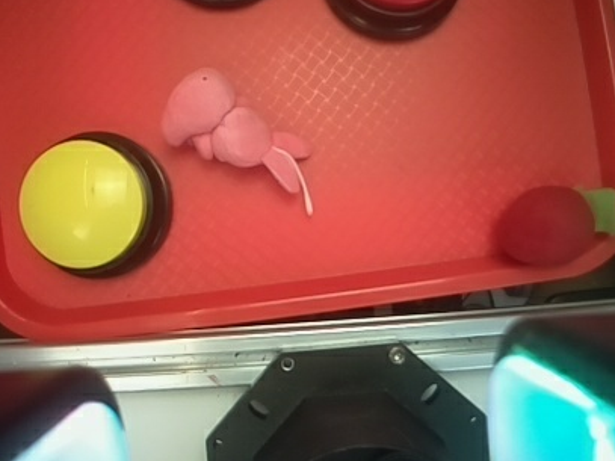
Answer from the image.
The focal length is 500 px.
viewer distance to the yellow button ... 259 mm
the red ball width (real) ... 53 mm
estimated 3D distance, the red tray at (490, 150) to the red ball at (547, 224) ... 58 mm
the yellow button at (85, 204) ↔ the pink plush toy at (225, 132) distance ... 83 mm
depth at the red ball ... 274 mm
